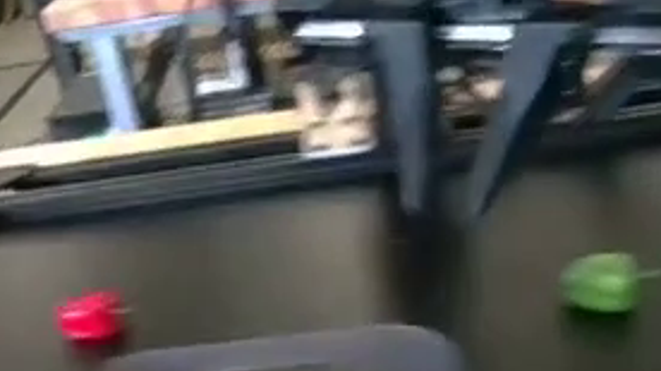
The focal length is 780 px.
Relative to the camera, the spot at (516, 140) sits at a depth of 31.8 centimeters.
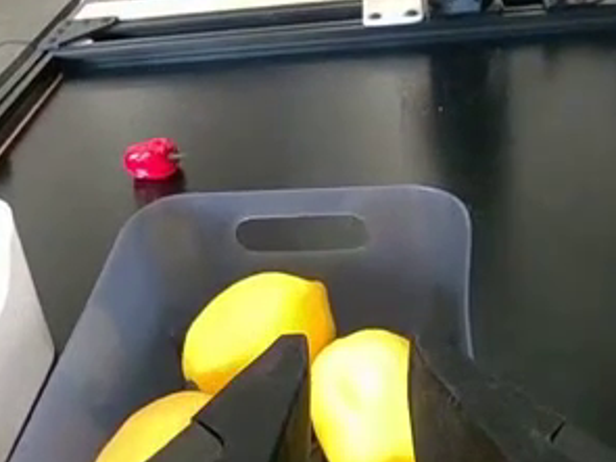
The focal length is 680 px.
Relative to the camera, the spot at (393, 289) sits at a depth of 30.1 centimeters.
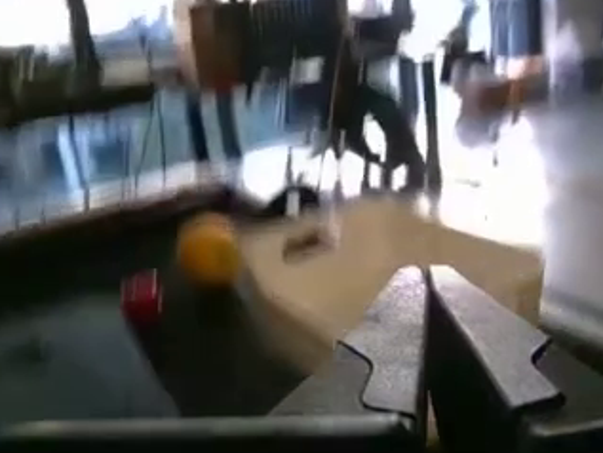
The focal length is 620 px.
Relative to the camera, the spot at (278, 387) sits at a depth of 43.9 centimeters.
